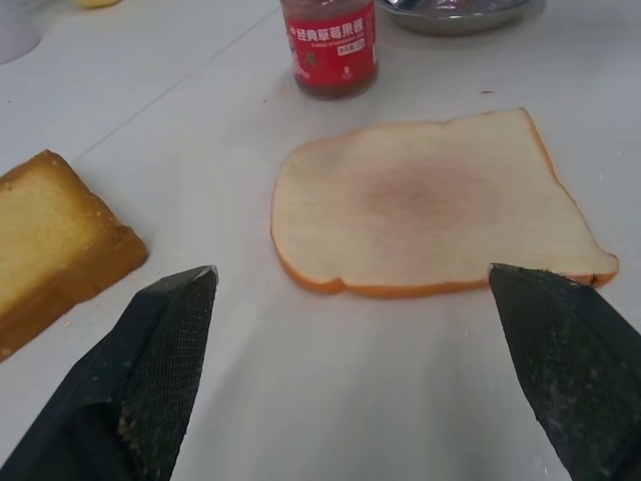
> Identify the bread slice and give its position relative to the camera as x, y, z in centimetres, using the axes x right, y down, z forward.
(3.0, -1.5, 17.6)
